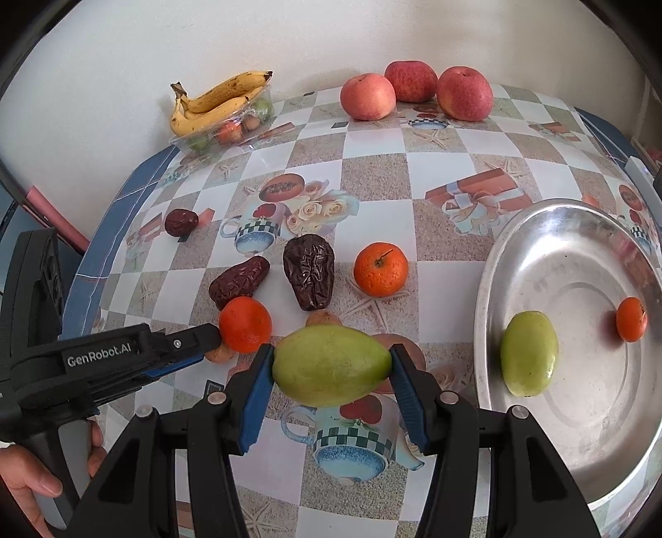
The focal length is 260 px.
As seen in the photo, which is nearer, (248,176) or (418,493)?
(418,493)

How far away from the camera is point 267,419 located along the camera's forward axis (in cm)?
15.5

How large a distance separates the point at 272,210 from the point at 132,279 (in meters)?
0.227

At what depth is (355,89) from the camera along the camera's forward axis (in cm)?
24.0

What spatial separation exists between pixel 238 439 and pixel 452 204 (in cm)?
21.5

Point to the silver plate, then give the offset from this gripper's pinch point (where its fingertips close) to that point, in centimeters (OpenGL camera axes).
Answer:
(483, 289), offset (8.7, 3.3, 0.3)

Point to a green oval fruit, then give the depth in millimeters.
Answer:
(331, 363), 98 millimeters

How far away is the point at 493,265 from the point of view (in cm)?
13.0

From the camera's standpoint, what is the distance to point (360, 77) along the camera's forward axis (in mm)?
242

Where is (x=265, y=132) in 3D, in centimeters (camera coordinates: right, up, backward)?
(-10.0, 23.6, -33.6)

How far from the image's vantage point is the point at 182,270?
0.247 metres

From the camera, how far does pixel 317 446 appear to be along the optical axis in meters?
0.139

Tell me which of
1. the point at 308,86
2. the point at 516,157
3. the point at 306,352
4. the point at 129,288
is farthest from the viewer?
the point at 308,86

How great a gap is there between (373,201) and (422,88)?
217mm

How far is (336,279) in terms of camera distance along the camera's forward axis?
7.53 inches

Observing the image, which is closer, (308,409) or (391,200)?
(308,409)

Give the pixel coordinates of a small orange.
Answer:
(630, 318)

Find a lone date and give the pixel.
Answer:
(180, 222)

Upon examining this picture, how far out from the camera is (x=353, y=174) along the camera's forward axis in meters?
0.232

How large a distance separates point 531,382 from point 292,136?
362 millimetres

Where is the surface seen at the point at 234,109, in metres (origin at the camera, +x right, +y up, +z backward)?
(-0.146, 0.267, -0.302)
